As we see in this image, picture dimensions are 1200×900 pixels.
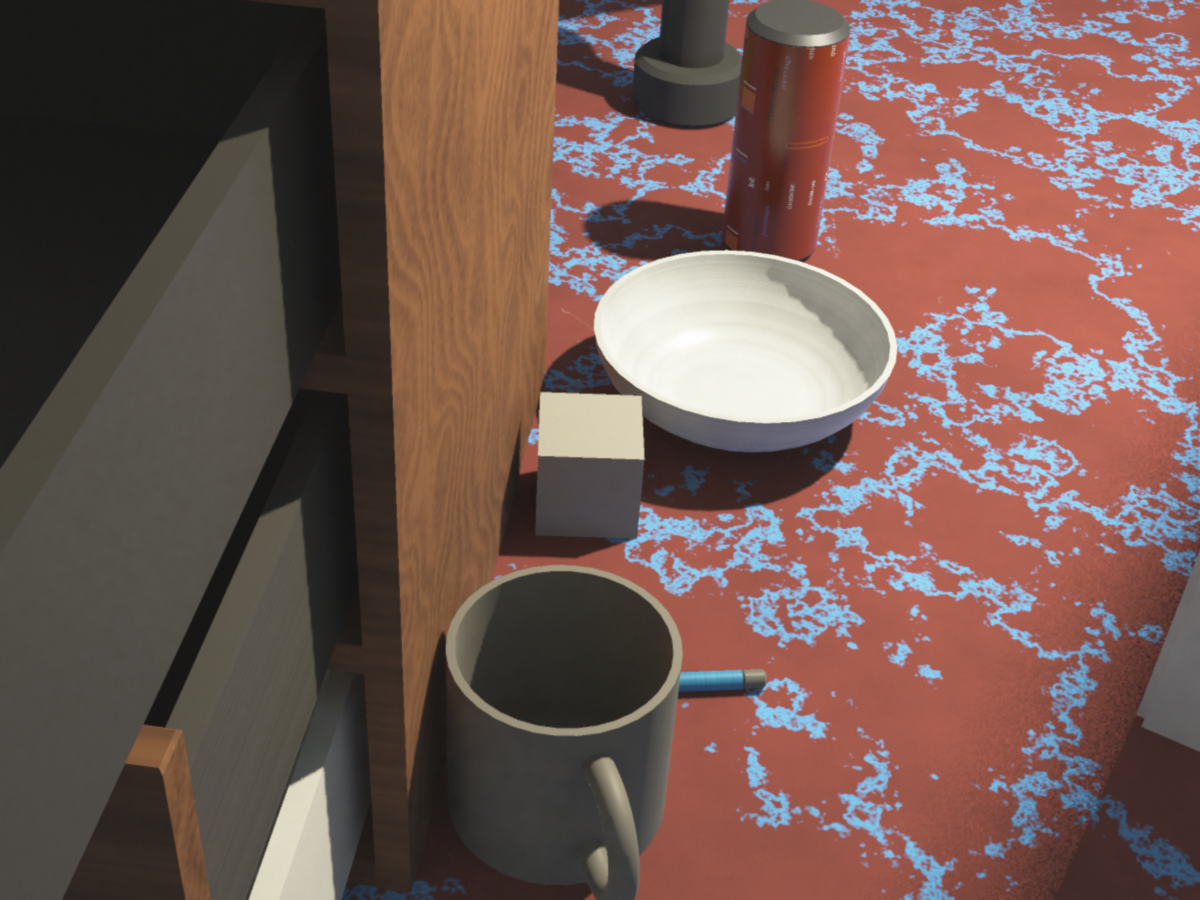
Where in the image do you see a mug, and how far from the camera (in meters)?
(561, 678), 0.591 meters

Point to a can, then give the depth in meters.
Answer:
(784,127), 0.813 meters

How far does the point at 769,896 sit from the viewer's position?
54.7 centimetres

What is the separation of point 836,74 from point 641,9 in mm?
362

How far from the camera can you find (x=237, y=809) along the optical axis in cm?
38.1

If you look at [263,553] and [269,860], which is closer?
[263,553]

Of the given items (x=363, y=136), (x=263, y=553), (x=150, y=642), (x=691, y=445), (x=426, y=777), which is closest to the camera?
(x=150, y=642)

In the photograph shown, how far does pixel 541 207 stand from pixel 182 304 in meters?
0.394

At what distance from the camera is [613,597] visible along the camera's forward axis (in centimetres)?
55.9

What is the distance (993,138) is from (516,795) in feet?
2.088

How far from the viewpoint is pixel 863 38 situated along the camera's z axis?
3.649 feet

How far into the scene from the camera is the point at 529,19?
57.8 cm

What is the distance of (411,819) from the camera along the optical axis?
52.3 cm

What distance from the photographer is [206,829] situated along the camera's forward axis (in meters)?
0.357

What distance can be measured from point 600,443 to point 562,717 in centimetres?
12.4

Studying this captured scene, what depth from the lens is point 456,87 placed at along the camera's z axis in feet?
1.470

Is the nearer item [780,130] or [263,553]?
[263,553]

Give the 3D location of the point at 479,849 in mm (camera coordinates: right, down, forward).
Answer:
(-42, 138, 549)

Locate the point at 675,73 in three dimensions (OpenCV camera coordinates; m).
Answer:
(0.046, -0.231, 0.972)
